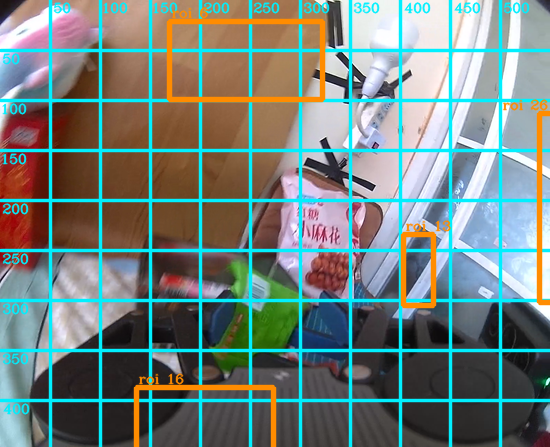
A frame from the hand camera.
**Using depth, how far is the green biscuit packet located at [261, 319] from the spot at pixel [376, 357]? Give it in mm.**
about 85mm

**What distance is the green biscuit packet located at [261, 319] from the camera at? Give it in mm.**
about 139mm

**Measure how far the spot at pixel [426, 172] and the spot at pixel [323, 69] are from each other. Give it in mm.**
about 415mm

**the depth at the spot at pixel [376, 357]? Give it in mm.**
about 64mm

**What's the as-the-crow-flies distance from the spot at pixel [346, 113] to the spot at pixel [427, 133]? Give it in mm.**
about 310mm

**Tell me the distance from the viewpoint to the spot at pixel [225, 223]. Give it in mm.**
about 457mm

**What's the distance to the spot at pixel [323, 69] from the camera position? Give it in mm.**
about 397mm

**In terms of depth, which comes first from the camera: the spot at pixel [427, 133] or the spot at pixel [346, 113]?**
the spot at pixel [346, 113]

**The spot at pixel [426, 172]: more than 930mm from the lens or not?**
no

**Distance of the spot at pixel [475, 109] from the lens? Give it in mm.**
about 515mm

